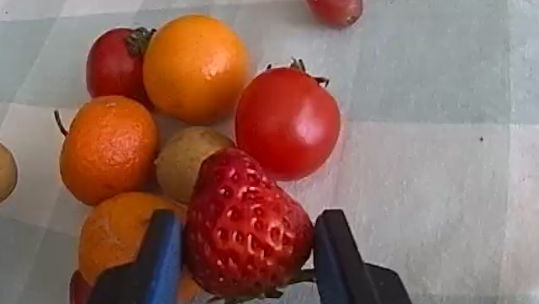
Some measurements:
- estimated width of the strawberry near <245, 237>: 3.1 cm.
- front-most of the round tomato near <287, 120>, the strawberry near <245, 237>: The strawberry.
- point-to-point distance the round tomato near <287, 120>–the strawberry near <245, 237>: 4.4 cm.
